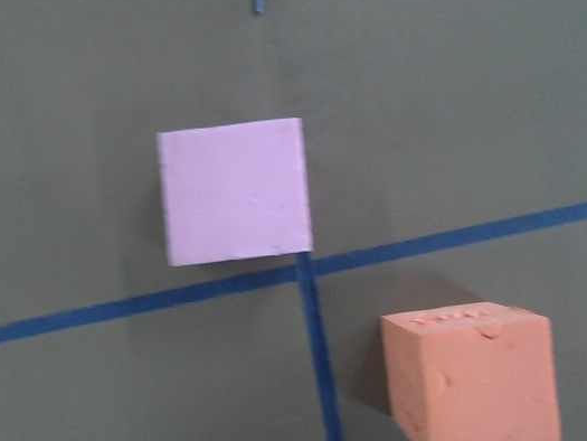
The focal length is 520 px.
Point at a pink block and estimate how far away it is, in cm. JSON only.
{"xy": [470, 367], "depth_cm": 23.3}
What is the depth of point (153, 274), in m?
0.284
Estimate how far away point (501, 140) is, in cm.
29.6
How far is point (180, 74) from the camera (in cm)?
28.3
